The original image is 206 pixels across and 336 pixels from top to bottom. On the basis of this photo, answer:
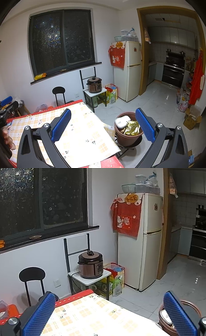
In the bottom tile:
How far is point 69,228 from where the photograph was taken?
167.6 centimetres

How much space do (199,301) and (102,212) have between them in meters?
1.922

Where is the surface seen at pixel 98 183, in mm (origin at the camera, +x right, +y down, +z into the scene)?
(-74, -929, 1689)

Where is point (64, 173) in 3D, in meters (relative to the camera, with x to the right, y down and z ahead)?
(-0.495, -0.979, 1.450)

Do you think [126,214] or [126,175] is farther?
[126,175]

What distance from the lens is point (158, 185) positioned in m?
1.744

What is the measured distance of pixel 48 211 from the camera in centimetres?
146.7

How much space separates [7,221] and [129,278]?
5.888ft

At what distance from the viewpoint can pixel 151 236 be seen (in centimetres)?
169.0

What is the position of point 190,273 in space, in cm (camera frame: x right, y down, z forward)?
(173.4, 42.6, 227.4)

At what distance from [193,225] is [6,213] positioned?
382.9cm

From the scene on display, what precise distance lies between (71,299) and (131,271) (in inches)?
53.26

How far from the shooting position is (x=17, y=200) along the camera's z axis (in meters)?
1.149

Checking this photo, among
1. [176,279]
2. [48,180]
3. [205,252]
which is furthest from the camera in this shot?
[205,252]

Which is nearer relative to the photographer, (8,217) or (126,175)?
(8,217)

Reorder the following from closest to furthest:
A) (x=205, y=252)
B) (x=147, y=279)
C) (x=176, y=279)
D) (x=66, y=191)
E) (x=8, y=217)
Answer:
(x=8, y=217) → (x=66, y=191) → (x=147, y=279) → (x=176, y=279) → (x=205, y=252)

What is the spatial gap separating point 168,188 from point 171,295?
2.106 meters

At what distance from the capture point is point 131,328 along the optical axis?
49.3 centimetres

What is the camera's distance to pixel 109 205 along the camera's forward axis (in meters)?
1.925

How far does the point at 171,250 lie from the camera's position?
9.023 feet

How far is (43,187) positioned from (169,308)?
1641 mm

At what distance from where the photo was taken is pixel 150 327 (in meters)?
0.465

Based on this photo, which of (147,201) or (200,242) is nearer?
(147,201)
